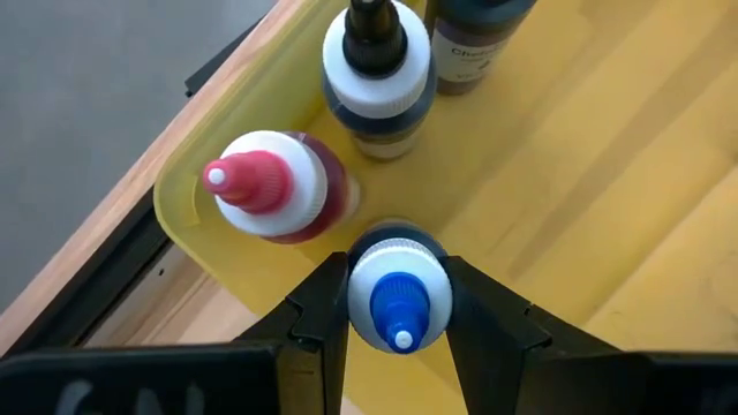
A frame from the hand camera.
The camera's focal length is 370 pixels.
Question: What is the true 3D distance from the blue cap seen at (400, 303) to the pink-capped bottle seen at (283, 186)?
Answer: 38 mm

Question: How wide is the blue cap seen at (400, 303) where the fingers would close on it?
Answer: 12 mm

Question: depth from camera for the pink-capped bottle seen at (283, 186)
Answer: 86 mm

